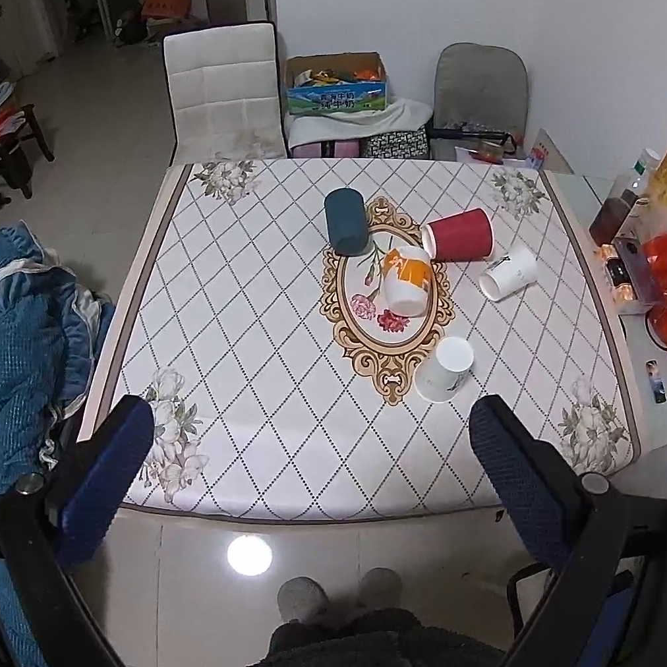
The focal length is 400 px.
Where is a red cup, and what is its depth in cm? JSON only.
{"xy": [460, 234], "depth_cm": 63.5}
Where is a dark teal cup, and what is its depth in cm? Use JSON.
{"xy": [345, 221], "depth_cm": 66.9}
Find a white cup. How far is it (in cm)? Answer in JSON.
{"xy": [509, 274], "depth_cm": 60.0}
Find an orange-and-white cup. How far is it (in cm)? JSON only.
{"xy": [406, 279], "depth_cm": 58.3}
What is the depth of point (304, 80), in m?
1.364
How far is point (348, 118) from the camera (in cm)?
130.8
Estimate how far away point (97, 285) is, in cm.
159.2
